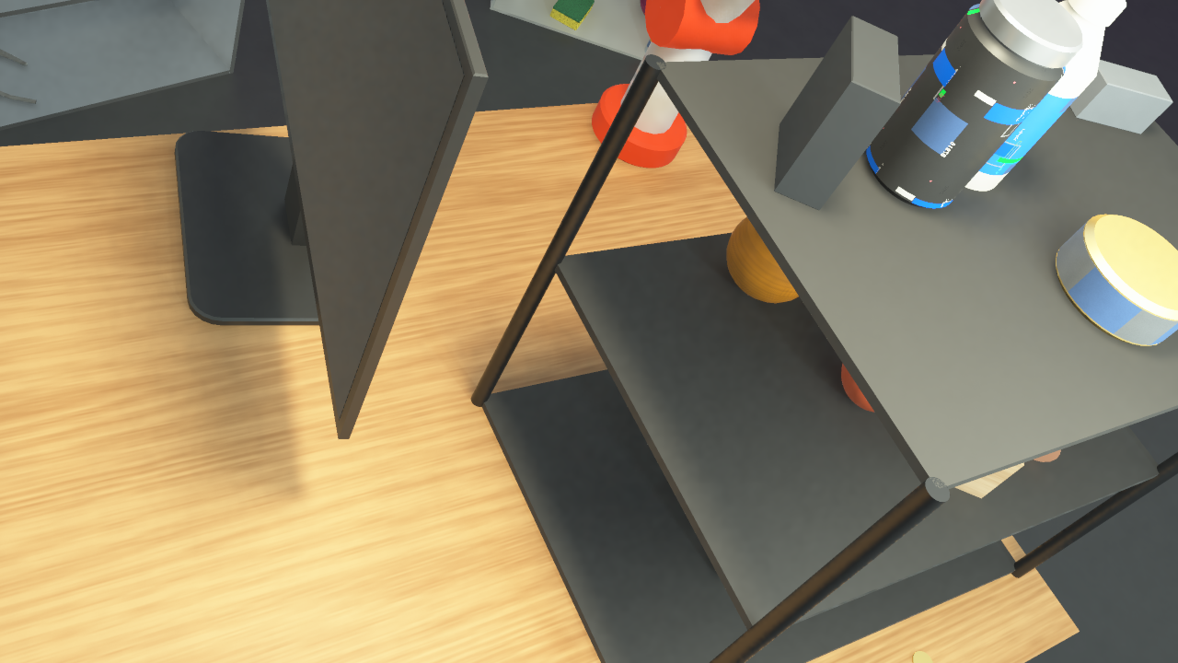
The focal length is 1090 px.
* **the surface at (429,355) camera distance:** 96.4 cm
* **the box at (1122,98) camera distance:** 82.7 cm
* **the surface at (950,521) camera distance:** 79.9 cm
* **the jar at (973,98) camera distance:** 61.8 cm
* **the surface at (602,498) camera distance:** 93.2 cm
* **the can at (1122,279) camera distance:** 65.5 cm
* **distance camera to the surface at (325,201):** 80.8 cm
